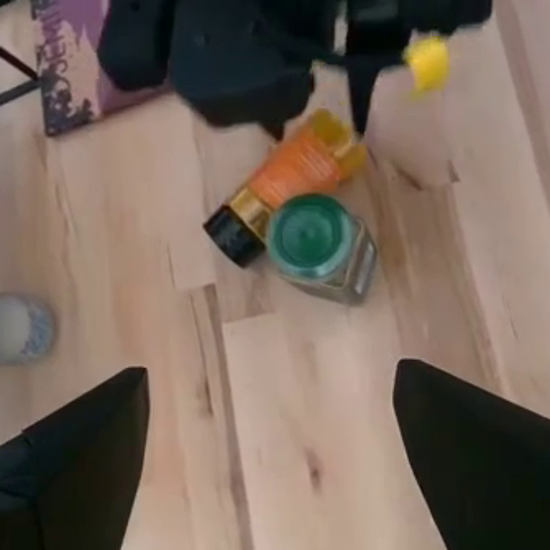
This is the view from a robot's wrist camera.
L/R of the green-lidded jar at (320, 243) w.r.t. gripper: right
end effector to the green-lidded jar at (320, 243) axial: 17.0 cm
